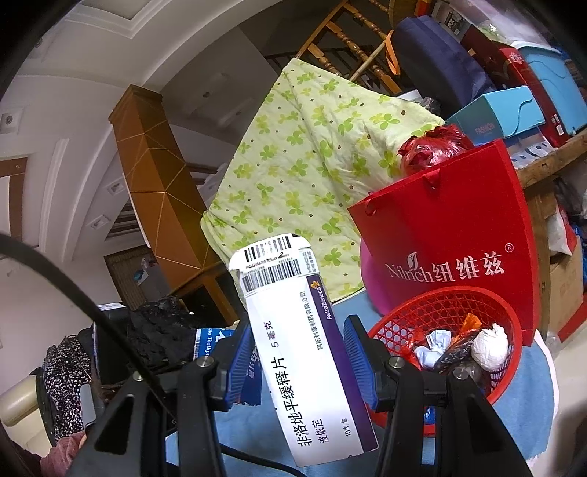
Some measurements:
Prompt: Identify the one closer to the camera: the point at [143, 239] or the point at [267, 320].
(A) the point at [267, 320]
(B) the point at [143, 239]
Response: A

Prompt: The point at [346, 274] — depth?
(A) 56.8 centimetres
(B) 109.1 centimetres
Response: B

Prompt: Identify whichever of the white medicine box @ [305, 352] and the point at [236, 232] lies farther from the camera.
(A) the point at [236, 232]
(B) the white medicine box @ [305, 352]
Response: A

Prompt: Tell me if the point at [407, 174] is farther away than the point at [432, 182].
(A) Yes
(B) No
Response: A

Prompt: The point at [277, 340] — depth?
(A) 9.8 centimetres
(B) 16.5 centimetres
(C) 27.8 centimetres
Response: A

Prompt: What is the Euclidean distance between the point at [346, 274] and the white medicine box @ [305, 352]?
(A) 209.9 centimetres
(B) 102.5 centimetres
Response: B

